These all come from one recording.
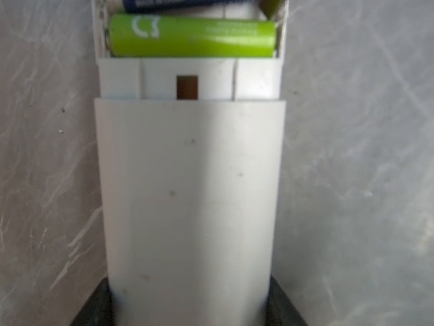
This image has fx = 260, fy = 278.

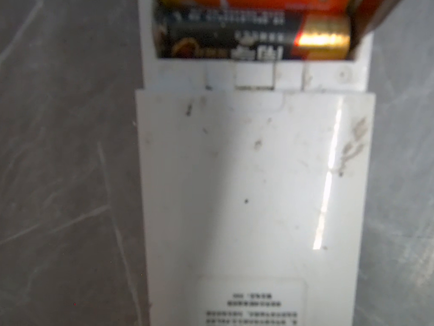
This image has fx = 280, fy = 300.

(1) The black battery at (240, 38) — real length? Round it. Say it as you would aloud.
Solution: four centimetres
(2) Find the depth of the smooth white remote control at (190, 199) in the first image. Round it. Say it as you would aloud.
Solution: seven centimetres
